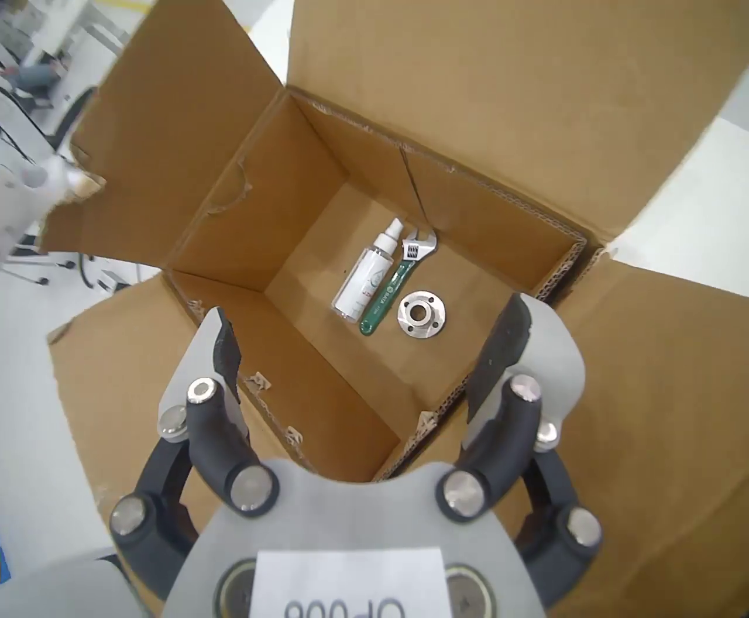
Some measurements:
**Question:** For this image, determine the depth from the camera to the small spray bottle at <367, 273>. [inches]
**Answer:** 13.3 in.

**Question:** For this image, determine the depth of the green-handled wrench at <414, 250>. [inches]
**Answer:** 13.7 in.

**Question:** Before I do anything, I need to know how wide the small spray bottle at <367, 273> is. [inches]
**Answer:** 1.5 in

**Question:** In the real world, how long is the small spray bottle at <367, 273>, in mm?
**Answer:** Roughly 139 mm at its longest.

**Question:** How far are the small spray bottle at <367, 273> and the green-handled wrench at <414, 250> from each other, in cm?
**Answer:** Around 6.6 cm.

